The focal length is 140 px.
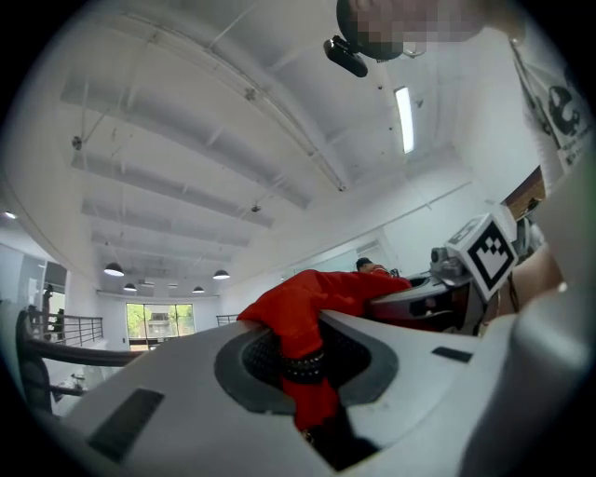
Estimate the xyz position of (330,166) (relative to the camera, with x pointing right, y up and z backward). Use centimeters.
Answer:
(59.4, 146.0, -260.1)

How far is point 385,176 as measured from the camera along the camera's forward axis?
2.87 m

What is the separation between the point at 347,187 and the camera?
131.87 inches

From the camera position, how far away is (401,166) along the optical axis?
2660 millimetres

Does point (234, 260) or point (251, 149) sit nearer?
point (251, 149)

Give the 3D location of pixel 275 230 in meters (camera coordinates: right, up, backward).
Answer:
(-0.829, 0.277, -4.557)

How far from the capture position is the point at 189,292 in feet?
17.46

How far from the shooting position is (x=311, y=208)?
12.814 feet

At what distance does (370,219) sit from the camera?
9.776 ft

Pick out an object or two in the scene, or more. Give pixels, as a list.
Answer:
- black strap (304, 363)

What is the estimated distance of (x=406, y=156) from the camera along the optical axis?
2460 millimetres

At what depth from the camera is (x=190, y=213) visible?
3.20 meters

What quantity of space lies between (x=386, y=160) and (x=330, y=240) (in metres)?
2.41

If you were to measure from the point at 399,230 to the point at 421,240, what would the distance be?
53.1 centimetres

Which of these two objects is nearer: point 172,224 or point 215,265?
point 172,224

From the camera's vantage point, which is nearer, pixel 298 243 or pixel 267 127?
pixel 267 127

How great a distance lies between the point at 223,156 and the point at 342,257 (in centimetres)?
479.5

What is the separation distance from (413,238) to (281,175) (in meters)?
3.16
